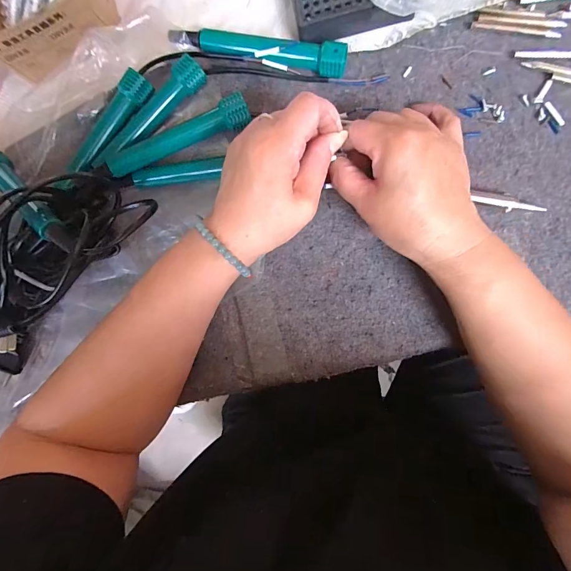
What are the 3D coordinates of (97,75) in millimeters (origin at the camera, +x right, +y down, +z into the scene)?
(-152, -171, 280)

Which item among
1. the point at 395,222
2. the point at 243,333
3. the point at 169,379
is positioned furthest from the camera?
the point at 243,333

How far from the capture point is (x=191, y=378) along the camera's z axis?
28.8 cm

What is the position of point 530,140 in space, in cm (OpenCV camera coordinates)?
(18.4, -10.9, 25.9)

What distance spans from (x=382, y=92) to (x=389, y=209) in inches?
4.84

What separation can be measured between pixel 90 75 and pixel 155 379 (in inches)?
9.72

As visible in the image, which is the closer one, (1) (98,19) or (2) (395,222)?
(2) (395,222)

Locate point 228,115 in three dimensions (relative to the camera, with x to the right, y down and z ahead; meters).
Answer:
(-0.044, -0.133, 0.270)

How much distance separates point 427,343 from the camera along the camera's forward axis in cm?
26.4

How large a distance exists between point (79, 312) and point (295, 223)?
20.9 cm

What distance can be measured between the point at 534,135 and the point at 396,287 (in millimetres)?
151

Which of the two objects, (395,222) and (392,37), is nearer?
(395,222)

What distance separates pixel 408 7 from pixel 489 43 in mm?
72

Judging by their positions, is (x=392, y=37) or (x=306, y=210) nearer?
(x=306, y=210)

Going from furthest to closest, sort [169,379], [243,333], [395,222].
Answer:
[243,333] → [169,379] → [395,222]

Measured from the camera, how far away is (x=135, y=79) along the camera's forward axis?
279mm

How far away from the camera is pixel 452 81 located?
26.8 cm

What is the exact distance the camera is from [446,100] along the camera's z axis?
0.268m

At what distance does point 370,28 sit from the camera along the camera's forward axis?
26.4cm

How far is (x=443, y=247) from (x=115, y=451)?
0.261 meters

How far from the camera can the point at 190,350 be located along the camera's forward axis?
0.848ft

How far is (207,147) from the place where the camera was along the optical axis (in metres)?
0.284

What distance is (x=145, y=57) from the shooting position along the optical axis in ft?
0.932
